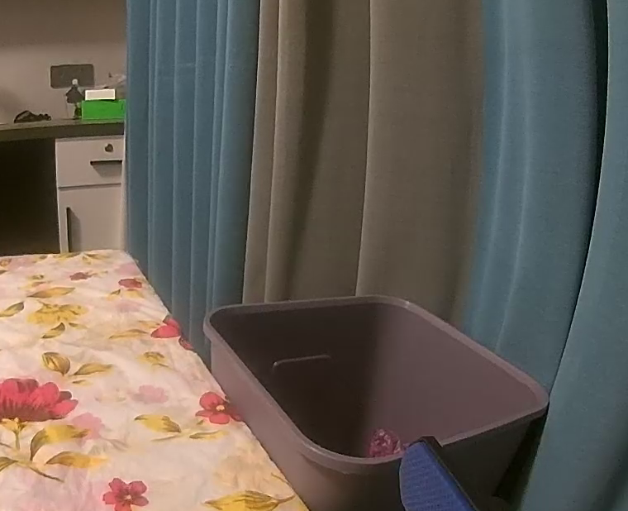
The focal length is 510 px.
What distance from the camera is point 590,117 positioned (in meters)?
0.342

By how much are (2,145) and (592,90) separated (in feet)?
5.215

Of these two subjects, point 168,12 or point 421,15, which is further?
point 168,12

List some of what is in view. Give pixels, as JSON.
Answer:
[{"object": "trash bin", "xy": [250, 346]}]

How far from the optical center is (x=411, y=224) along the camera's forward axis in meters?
0.527

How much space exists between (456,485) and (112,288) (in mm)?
564

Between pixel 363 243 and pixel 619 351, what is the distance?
1.010 feet

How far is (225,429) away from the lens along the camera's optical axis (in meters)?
0.352

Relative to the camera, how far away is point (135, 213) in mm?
1376

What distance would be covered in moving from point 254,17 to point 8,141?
1.146m

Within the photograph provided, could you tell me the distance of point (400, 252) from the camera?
539 millimetres

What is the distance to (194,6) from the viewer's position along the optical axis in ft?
2.775

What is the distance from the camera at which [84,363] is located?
1.342 ft

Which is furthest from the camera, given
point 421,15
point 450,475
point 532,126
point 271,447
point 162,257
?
point 162,257

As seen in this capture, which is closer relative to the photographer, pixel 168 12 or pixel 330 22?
pixel 330 22

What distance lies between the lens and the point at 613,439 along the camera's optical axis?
12.20 inches

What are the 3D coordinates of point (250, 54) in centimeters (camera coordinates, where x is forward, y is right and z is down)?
(63.9, -7.2, -26.7)

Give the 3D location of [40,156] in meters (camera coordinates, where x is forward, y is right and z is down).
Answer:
(1.377, -0.812, -0.321)
